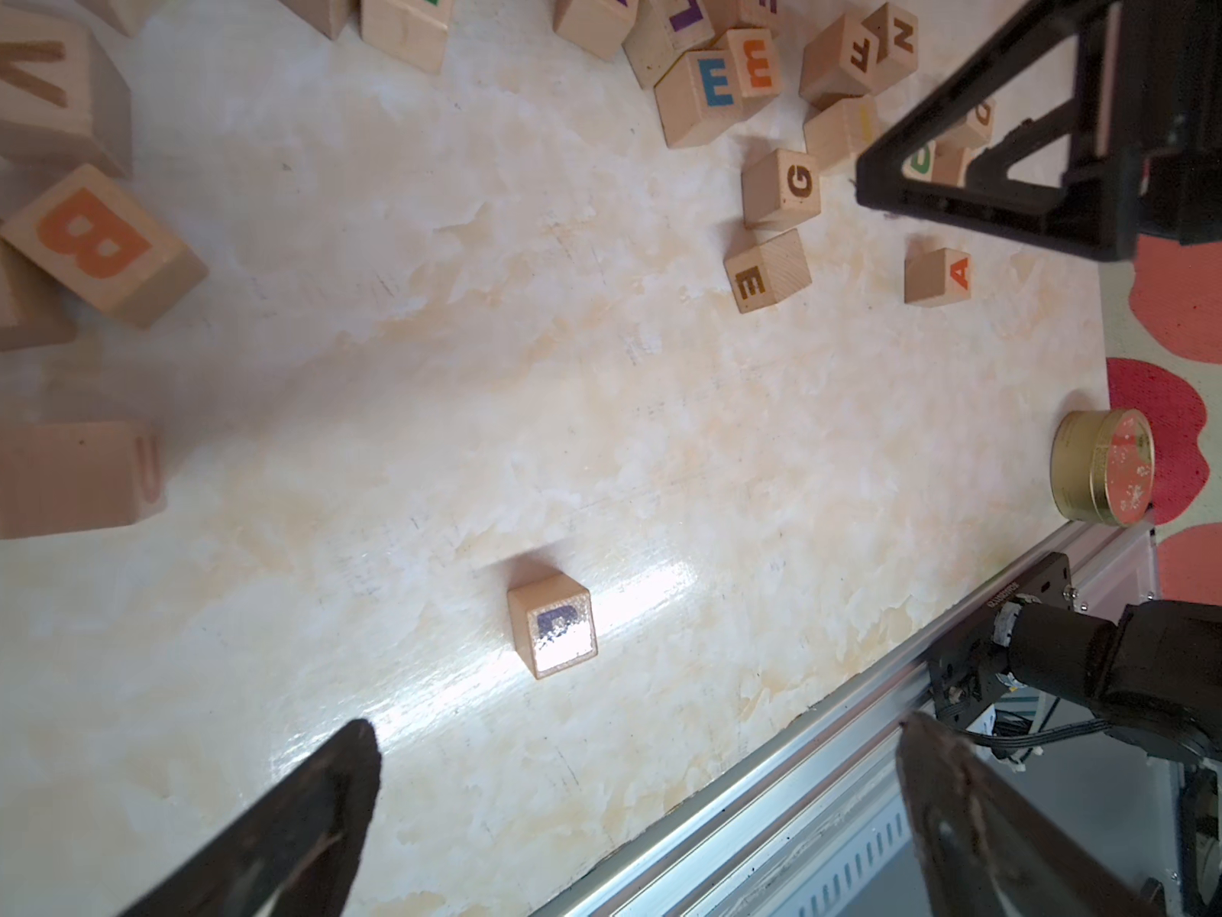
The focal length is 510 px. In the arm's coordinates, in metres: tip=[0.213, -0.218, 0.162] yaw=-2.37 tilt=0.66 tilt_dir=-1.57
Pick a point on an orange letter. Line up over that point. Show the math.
Orange letter: at (112, 234)
Going straight down, the gripper lands at: (469, 567)
Error right in the image: about -0.106 m
Error up in the image: about 0.109 m
Image right, in the arm's axes = (cos(yaw), sin(yaw)) = (cos(-2.37), sin(-2.37)) = (-0.717, -0.697)
Image up, in the arm's axes = (-sin(yaw), cos(yaw)) = (0.697, -0.717)
Move = error right * image right + error up * image up = -0.106 * (-0.717, -0.697) + 0.109 * (0.697, -0.717) = (0.152, -0.004) m
New position = tip + move = (0.213, -0.218) + (0.152, -0.004) = (0.365, -0.222) m
Distance to move = sqrt(0.152^2 + (-0.004)^2) = 0.152 m
Lined up already (within 0.02 m)? 0.152 >= 0.02, so no
